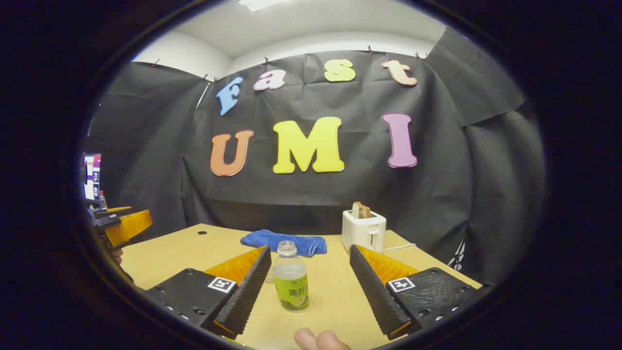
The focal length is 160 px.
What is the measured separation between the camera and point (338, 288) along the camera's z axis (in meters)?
0.301

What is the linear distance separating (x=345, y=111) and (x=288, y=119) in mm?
296

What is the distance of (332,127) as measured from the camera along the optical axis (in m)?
0.710

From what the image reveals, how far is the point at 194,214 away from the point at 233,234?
442 mm

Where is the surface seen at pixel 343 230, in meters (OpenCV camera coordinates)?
(0.130, 0.243, 0.612)

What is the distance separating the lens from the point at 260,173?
2.462 feet

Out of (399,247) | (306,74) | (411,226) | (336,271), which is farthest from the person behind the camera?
(306,74)

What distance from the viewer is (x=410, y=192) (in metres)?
0.617

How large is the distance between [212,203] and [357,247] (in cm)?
93.0

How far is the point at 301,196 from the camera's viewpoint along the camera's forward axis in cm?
70.9

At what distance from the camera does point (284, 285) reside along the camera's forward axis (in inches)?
7.37

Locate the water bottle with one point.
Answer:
(290, 283)

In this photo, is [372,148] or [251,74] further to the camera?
[251,74]

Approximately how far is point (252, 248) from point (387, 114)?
3.008 feet

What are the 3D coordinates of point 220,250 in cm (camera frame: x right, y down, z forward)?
(-37.1, 32.7, 48.4)

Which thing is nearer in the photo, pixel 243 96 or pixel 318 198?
pixel 318 198

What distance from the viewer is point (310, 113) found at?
742mm

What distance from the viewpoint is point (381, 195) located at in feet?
2.142
